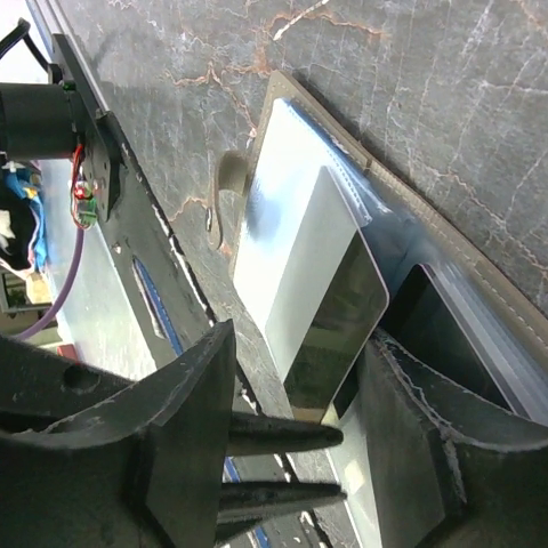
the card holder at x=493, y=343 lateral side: right
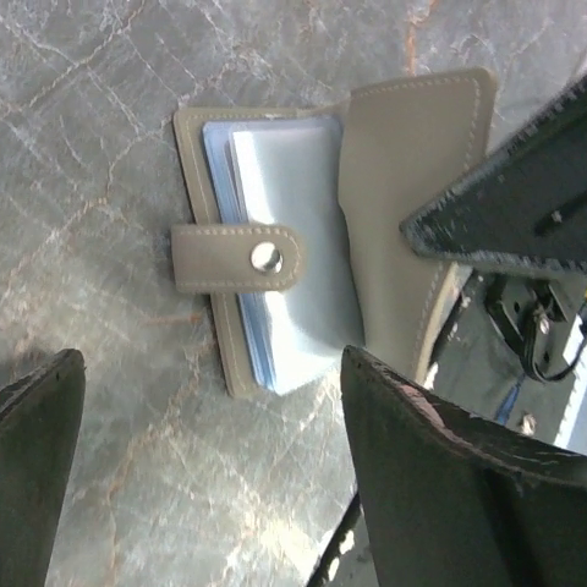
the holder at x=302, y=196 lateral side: right
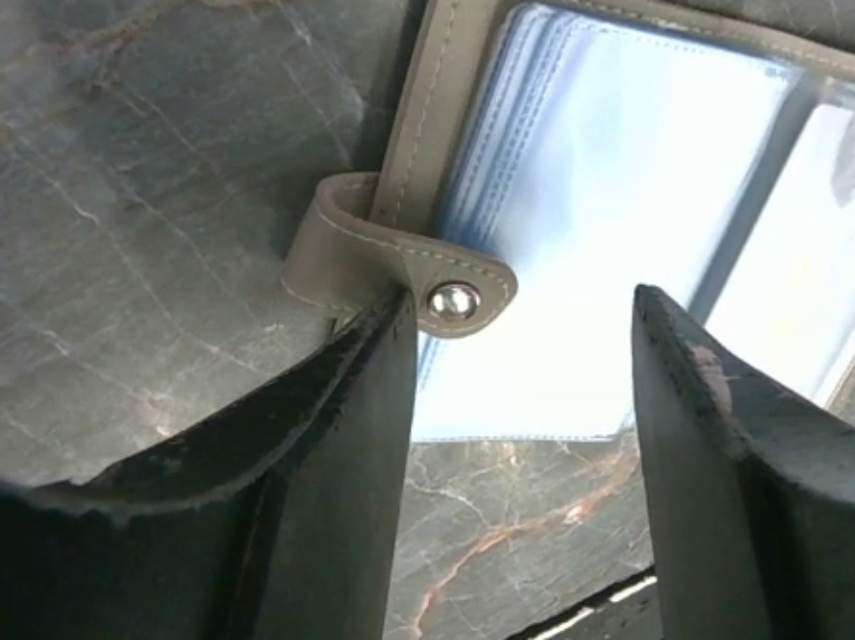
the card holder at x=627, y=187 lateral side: right
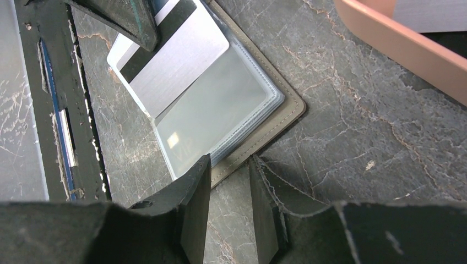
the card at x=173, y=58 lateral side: left
